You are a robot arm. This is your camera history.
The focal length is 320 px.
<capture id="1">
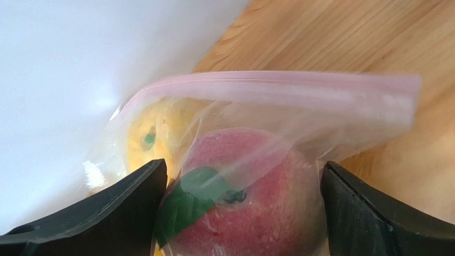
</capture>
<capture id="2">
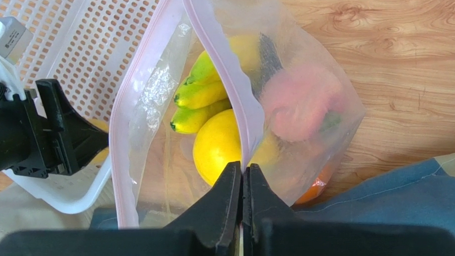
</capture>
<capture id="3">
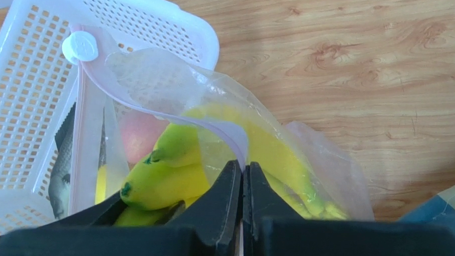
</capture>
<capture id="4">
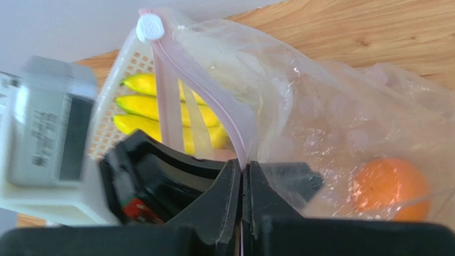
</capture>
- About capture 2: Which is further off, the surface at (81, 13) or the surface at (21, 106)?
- The surface at (81, 13), I'd say.
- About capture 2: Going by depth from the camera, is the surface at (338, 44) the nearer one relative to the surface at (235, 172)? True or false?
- false
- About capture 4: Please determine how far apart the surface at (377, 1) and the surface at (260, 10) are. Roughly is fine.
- Approximately 162 mm.
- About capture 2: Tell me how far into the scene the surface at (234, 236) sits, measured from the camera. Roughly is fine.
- 80 mm or so.
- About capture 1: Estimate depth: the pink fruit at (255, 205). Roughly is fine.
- It's 110 mm away.
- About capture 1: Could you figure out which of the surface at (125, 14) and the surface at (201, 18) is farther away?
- The surface at (201, 18) sits farther back.
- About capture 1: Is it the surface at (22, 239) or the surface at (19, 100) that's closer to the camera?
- It looks like the surface at (22, 239) is nearer.
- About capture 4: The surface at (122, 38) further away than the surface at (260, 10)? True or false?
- true
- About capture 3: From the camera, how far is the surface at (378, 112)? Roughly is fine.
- The depth is 381 mm.
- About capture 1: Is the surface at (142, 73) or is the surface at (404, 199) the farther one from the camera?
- The surface at (142, 73), by depth.
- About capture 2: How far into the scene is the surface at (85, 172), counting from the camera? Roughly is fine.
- Depth: 426 mm.
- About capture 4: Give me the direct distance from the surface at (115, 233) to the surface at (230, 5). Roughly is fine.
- Straight line: 483 mm.
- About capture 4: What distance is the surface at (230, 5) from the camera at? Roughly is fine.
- Approximately 478 mm.
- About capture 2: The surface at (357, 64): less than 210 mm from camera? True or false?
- false
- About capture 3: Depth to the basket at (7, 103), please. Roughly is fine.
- Approximately 439 mm.
